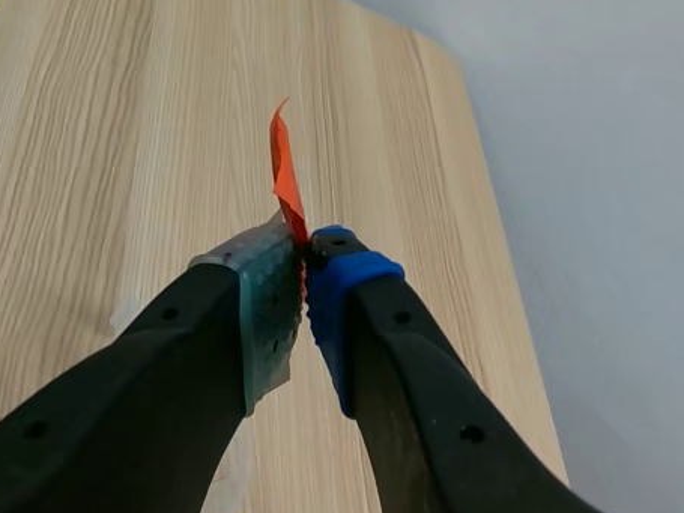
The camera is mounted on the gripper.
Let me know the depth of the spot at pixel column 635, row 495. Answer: Seen from the camera, the spot at pixel column 635, row 495 lies at a depth of 109.9 cm.
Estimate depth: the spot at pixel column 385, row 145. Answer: The distance between the lens and the spot at pixel column 385, row 145 is 60.2 cm.
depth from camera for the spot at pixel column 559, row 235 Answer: The spot at pixel column 559, row 235 has a depth from the camera of 84.9 cm.
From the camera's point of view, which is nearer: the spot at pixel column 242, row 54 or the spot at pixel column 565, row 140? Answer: Between the spot at pixel column 242, row 54 and the spot at pixel column 565, row 140, the one closer to the camera is the spot at pixel column 242, row 54.
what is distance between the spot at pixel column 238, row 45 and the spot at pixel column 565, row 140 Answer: Taking depth into account, the spot at pixel column 238, row 45 and the spot at pixel column 565, row 140 are 44.8 cm apart.
